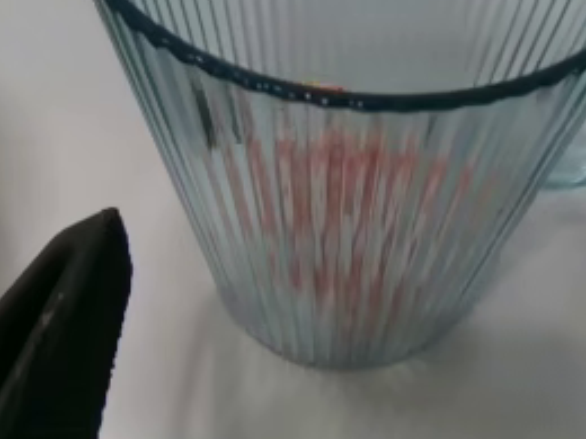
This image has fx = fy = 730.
* **the surface at (251, 363) depth estimate (centimeters):** 18
* **closer to camera (the cup at pixel (357, 104) vs the surface at (458, 404)):** cup at pixel (357, 104)
* **estimated depth of the surface at (492, 291) (centimeters):** 18
* **more distant: the surface at (224, 388) or the surface at (438, 212):** surface at (224, 388)
* **the solid at pixel (345, 194) range from camera (centimeters):** 10
* **the surface at (321, 151) camera distance (centimeters):** 9
* **the surface at (131, 408) observed depth (centimeters):** 17
